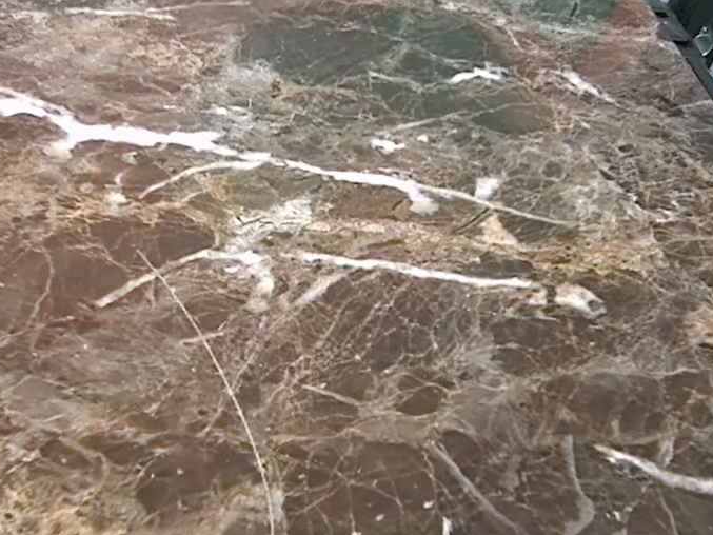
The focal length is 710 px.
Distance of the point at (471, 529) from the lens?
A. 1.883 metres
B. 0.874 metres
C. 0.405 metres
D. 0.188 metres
D. 0.188 metres
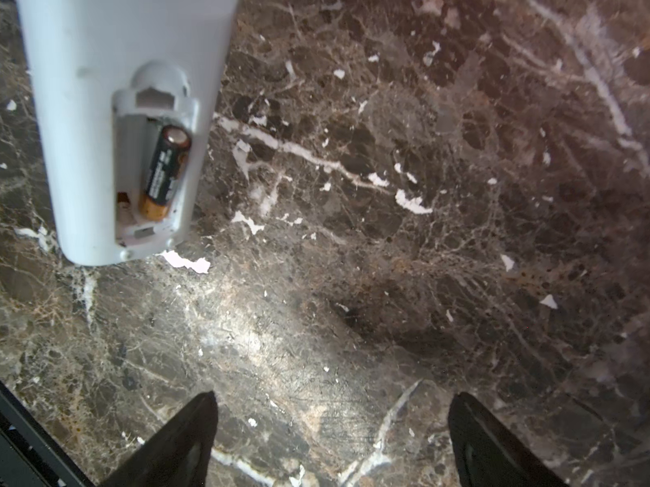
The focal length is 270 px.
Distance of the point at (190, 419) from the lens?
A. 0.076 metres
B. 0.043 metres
A. 0.076 metres
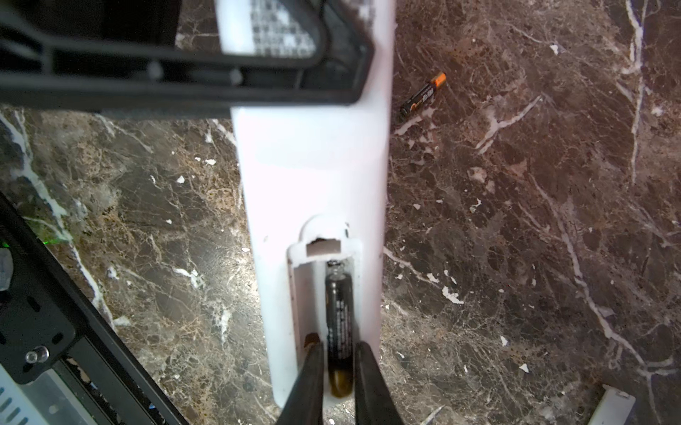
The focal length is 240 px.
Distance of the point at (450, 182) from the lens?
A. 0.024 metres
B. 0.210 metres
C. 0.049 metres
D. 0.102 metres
B. 0.210 metres
